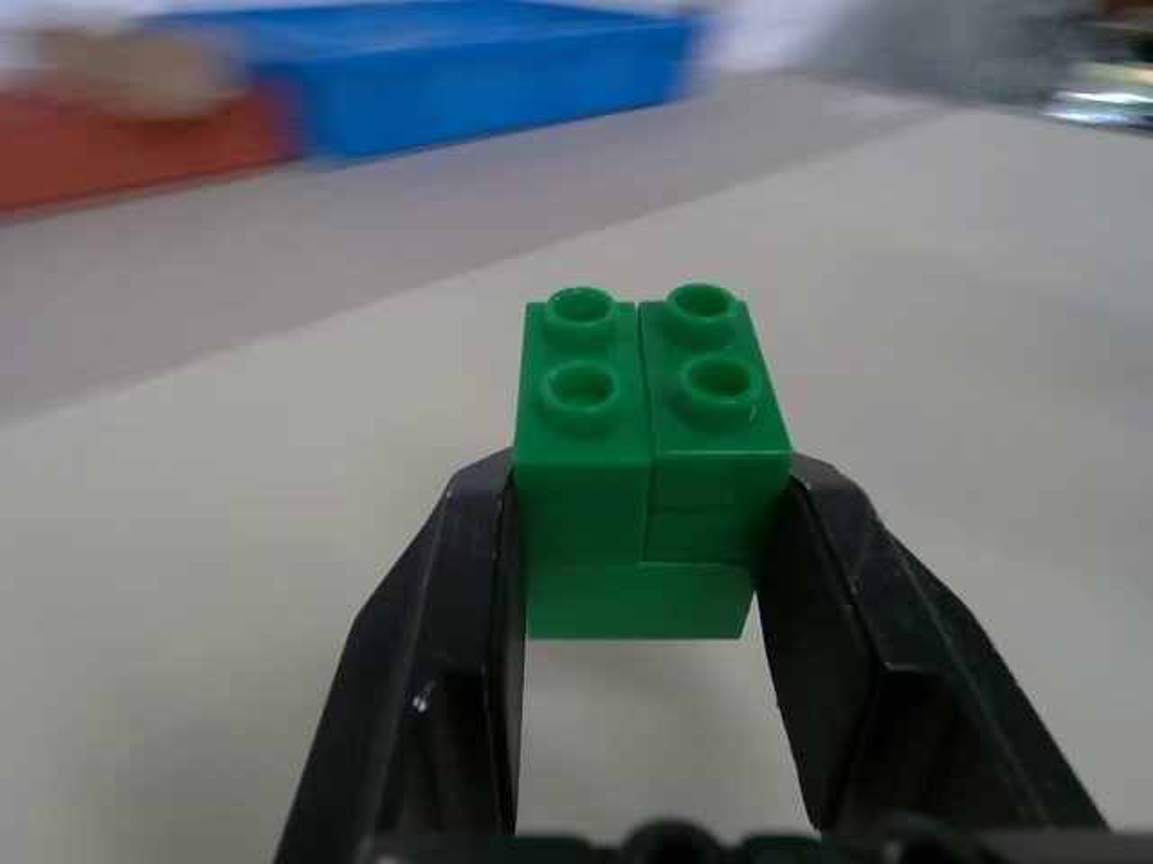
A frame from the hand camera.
will need to grip the green cube seen at 642,459, how wide is it
(Unit: centimeters) Answer in a sentence.
I'd say 3.1 centimeters.

How long do you think the green cube seen at 642,459 is? (Unit: centimeters) Tell me briefly.
Approximately 4.7 centimeters.

